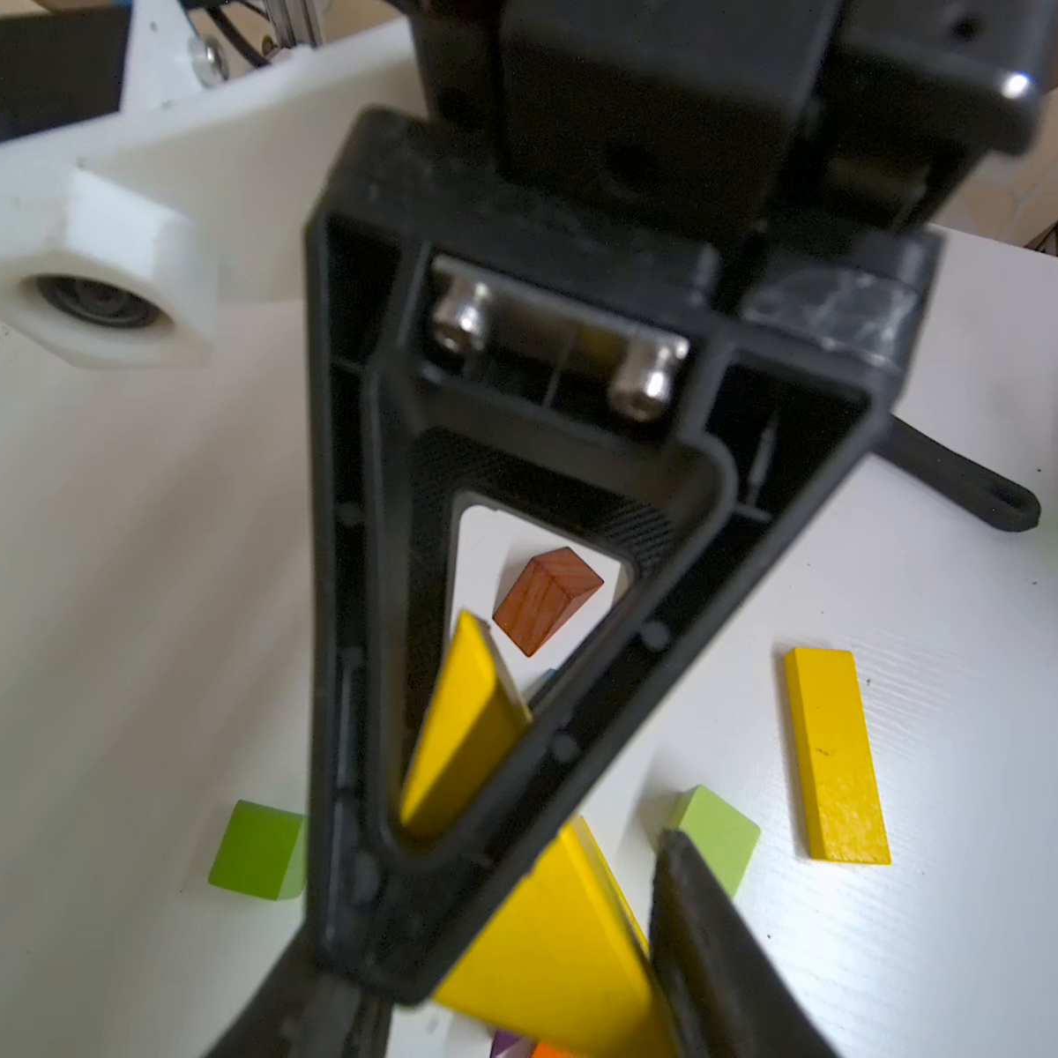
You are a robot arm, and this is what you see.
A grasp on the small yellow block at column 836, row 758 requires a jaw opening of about 3 centimeters.
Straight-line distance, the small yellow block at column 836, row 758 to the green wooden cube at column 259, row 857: 26 centimeters.
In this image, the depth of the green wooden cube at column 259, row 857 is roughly 24 centimeters.
